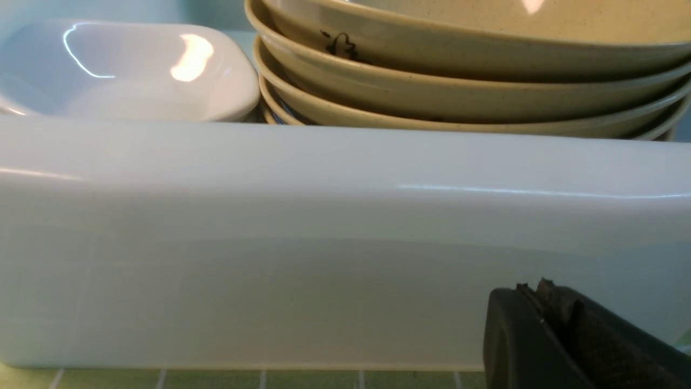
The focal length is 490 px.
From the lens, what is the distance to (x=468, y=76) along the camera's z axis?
0.583 ft

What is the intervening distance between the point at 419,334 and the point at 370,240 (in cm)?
6.8

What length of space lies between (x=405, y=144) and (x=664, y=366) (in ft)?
0.28

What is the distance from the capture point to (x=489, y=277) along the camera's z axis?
6.62 inches

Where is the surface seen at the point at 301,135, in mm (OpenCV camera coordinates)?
(-14, -19, 144)

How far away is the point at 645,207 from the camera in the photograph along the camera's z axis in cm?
14.4

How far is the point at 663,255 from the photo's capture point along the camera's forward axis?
0.16 meters

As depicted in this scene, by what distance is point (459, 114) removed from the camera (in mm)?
185

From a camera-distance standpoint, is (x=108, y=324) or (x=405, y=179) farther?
(x=108, y=324)

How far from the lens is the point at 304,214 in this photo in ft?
0.46

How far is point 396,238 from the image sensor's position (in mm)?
150

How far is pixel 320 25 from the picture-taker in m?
0.18

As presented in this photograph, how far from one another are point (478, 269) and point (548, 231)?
27 millimetres

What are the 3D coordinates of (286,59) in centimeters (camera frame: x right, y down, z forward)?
(-2.5, -5.8, 20.3)

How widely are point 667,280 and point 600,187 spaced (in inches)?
2.33

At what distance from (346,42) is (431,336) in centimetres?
12.2

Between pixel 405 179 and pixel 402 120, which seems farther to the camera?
pixel 402 120

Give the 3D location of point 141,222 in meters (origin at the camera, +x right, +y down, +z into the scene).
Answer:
(-0.060, 0.006, 0.142)

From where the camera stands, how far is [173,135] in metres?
0.14

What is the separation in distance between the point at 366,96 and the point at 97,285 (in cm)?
11.7
